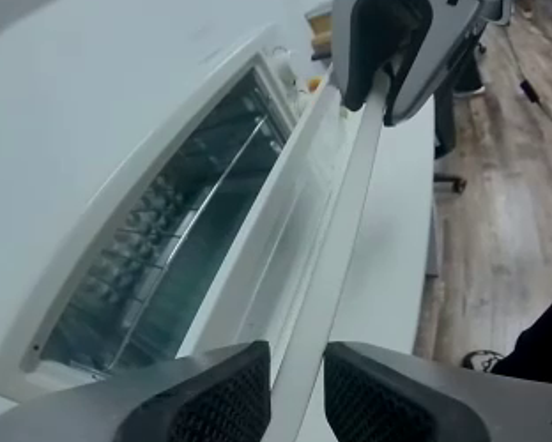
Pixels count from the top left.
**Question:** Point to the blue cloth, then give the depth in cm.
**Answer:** not in frame

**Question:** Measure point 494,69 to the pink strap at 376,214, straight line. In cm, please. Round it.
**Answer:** no pink strap in view

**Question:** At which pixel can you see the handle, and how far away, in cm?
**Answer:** 333,225, 13 cm

